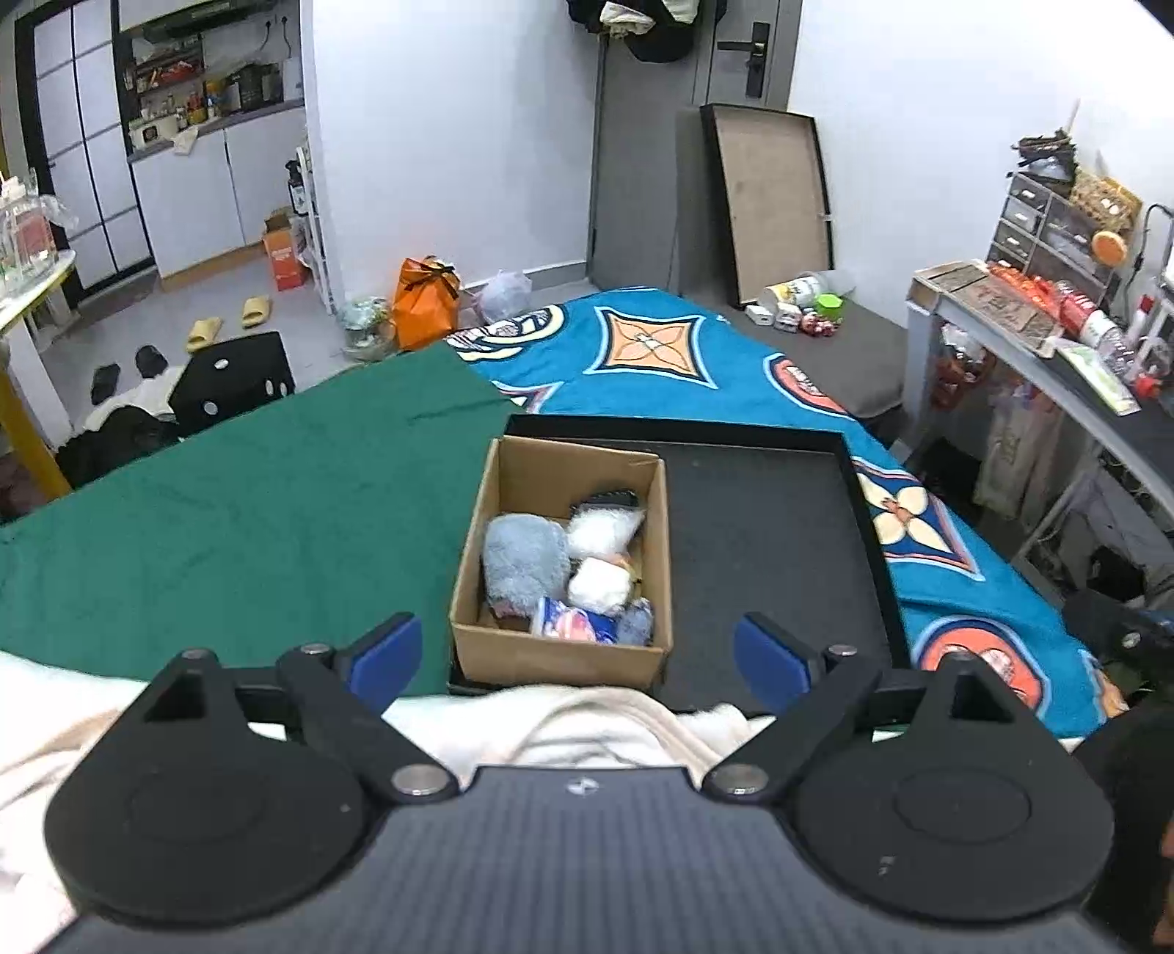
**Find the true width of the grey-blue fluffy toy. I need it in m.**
Roughly 0.066m

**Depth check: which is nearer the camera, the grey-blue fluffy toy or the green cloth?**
The grey-blue fluffy toy

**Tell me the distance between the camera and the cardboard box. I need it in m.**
Roughly 0.415m

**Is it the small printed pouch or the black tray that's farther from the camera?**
The black tray

